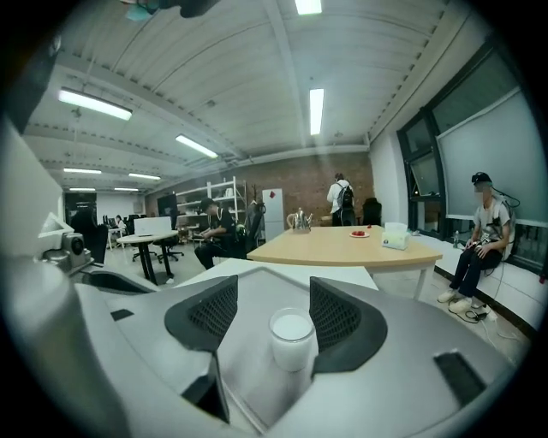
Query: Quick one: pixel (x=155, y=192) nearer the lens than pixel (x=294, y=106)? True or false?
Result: false
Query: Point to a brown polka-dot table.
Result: This image doesn't seem to have a brown polka-dot table in it.
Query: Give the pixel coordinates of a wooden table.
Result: (x=351, y=245)
